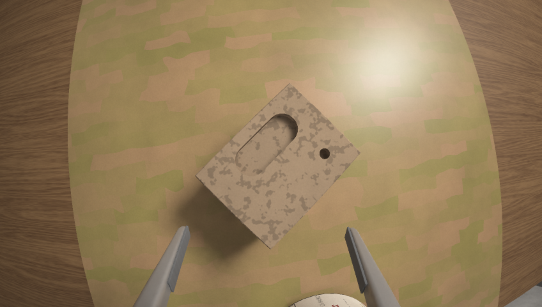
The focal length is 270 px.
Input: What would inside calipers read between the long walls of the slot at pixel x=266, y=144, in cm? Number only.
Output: 1.6
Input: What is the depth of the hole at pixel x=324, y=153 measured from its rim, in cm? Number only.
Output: 0.5
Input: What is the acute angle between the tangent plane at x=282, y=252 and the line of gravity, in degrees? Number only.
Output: 90
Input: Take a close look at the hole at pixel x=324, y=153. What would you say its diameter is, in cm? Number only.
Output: 0.6
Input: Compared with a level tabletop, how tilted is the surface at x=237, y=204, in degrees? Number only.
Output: 0
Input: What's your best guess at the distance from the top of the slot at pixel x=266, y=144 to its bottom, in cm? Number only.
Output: 0.5
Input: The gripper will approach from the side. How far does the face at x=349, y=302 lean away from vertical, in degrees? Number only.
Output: 0
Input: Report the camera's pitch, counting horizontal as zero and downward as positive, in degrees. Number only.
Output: 83
